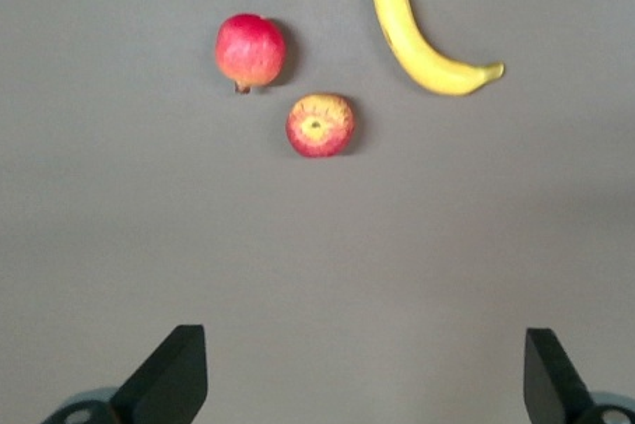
Prompt: How deep is the banana relative to the fingertips, in the gripper's pointing direction? Round it.
Response: Looks like 43 centimeters.

Prompt: Along the approach direction, how far must the gripper still advance to reach the apple seen at x=320, y=118? Round it.
Response: Around 42 centimeters to go.

Prompt: pointing at the apple seen at x=320, y=118: required horizontal and vertical move
Round it.
Response: 7 centimeters left and 6 centimeters up, then it's aligned.

Prompt: How far does the banana sit to either side of the jaws? Round it.
Response: 5 centimeters right.

Prompt: Q: Based on the wrist camera image, which vertical direction must the end effector shift to point directly at the banana?
Response: Up, in the image.

